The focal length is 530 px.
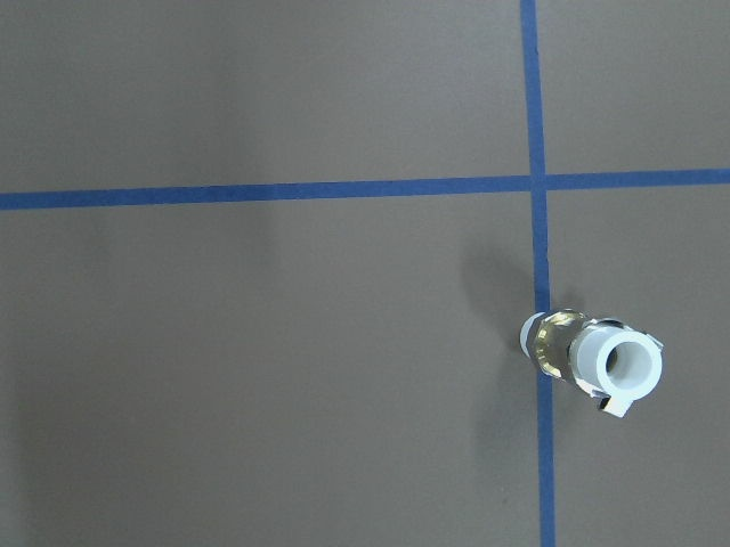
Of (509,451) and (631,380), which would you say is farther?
(509,451)

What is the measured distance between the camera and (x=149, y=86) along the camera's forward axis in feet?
1.060

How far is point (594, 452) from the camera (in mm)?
350

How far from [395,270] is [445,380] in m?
0.078

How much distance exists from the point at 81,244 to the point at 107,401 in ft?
0.324

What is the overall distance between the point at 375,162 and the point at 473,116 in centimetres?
6.9

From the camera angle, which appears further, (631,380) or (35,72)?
(35,72)

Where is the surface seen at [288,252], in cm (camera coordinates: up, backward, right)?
(1.5, -33.2, -4.8)

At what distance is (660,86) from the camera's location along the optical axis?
0.344 meters

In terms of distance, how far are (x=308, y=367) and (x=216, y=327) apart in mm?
63

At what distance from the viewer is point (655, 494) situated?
35.4 cm

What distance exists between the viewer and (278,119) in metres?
0.329

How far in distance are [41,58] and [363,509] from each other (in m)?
0.344

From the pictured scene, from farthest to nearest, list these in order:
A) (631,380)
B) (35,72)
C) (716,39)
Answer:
(716,39), (35,72), (631,380)

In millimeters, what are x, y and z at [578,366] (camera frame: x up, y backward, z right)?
(-45, -264, 107)

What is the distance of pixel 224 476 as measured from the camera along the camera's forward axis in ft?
1.099

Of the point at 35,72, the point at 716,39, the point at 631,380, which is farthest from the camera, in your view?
the point at 716,39

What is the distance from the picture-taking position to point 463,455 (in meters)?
0.344

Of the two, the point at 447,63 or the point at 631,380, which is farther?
the point at 447,63

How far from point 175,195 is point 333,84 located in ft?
0.393

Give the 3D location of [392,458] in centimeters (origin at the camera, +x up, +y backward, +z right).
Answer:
(-11.8, -34.1, 1.8)

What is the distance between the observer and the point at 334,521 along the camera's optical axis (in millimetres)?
340

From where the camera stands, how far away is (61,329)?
325mm
